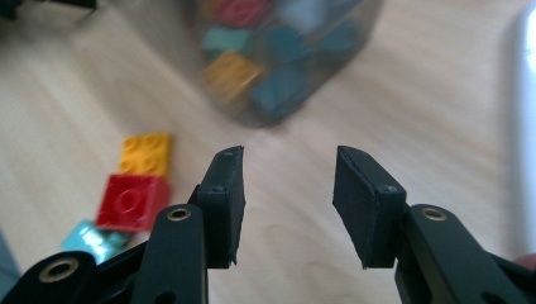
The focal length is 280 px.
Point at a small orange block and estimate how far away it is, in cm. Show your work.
Pixel: (146, 148)
Endpoints: (123, 153), (169, 155)
Size in the image = sqrt((169 - 123)^2 + (155 - 153)^2) = 46 px
Actual size: about 3.1 cm
Distance = focal length * actual size / size in the image = 280 * 3.1 / 46 = 18.9 cm
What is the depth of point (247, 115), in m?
0.187
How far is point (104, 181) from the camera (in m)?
0.189
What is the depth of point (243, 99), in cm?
17.5
